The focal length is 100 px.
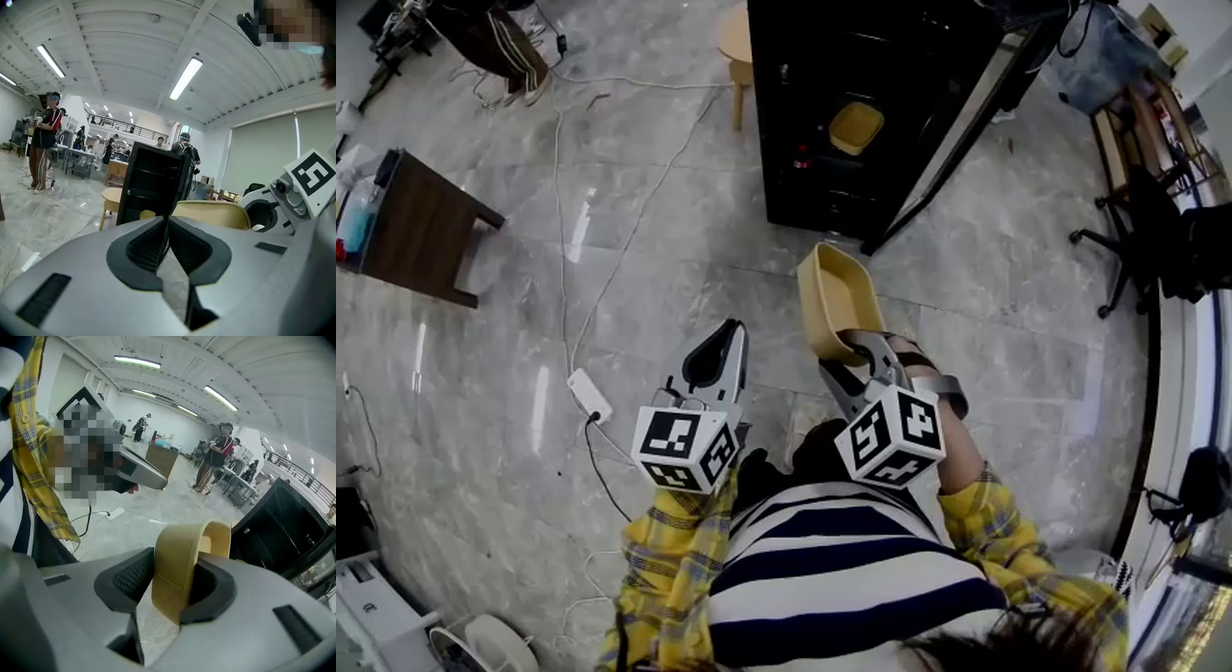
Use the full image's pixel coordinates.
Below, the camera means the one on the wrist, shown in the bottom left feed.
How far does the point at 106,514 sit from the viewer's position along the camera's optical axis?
963 millimetres

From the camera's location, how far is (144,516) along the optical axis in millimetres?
1162

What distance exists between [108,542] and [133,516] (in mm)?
408

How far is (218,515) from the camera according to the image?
6.153ft

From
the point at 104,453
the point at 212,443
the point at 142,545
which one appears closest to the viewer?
the point at 104,453

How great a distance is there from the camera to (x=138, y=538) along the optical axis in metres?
0.928

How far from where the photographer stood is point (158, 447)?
4.157ft

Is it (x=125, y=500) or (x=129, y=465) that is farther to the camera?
(x=125, y=500)

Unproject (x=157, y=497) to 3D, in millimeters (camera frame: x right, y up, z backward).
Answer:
(-170, 98, -1546)

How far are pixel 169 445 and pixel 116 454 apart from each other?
147.6 centimetres

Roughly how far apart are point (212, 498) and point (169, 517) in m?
1.583

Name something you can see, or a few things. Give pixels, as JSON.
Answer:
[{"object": "tan oval plastic container", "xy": [182, 546]}]

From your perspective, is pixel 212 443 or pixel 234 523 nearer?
pixel 234 523

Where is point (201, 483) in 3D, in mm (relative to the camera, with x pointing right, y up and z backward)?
(707, 427, -2038)

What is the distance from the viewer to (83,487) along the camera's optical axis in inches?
4.41

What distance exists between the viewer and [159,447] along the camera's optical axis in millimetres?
1274

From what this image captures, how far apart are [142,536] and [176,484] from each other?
1483mm

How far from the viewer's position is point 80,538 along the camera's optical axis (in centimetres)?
68.0
